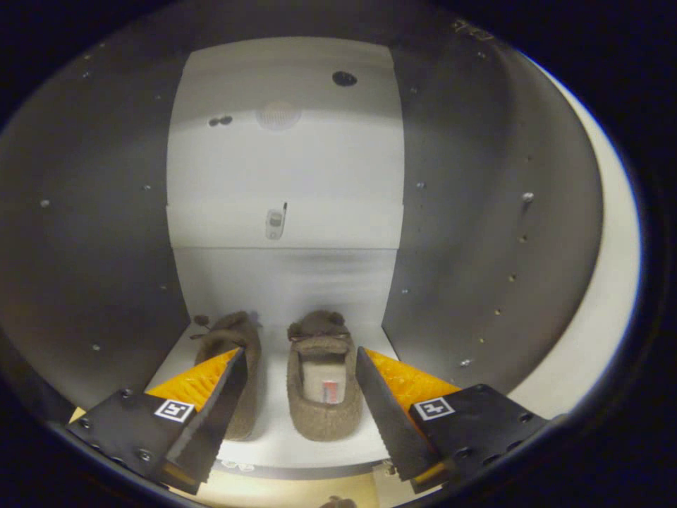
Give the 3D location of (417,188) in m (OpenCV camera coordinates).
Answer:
(0.104, -0.096, 0.275)

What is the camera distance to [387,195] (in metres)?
0.323

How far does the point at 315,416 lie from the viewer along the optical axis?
0.481 ft

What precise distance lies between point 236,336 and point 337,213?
22.6 cm

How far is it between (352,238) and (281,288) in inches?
5.52

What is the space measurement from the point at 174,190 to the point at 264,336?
0.300 metres

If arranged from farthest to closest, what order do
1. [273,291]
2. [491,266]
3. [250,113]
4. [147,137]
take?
1. [273,291]
2. [250,113]
3. [147,137]
4. [491,266]

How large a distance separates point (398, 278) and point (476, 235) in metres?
0.184

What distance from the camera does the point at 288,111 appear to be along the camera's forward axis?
263 millimetres

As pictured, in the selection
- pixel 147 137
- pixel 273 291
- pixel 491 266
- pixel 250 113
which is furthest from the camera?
pixel 273 291

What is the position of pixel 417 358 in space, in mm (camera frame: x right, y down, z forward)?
(103, 145, 248)

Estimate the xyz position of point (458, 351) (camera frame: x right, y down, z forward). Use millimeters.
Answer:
(113, 99, 173)

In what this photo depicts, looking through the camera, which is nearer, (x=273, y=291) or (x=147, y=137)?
(x=147, y=137)

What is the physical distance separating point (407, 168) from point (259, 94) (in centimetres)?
24.9

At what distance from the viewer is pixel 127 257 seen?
0.607ft

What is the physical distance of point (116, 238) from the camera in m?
0.162

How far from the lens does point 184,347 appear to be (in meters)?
0.268

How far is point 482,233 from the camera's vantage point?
163mm

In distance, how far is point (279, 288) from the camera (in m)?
0.346

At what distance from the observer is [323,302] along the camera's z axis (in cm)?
36.5

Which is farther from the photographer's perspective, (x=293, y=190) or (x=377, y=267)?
(x=377, y=267)

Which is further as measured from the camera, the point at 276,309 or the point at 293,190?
the point at 276,309

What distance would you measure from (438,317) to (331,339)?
4.73 inches
